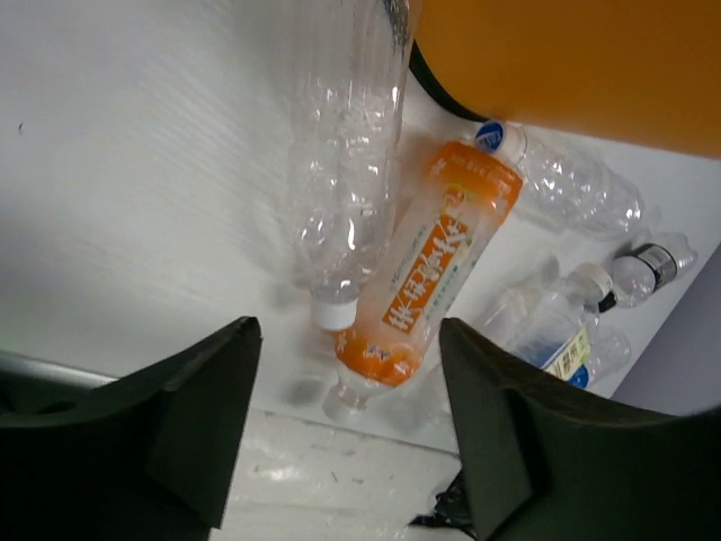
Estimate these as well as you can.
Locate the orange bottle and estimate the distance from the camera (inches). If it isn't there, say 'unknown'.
442,268, 11.6 inches
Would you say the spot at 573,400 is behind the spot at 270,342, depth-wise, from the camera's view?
no
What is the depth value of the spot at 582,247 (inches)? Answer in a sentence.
I'd say 19.4 inches.
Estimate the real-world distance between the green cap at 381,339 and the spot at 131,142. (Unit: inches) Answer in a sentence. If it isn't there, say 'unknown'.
unknown
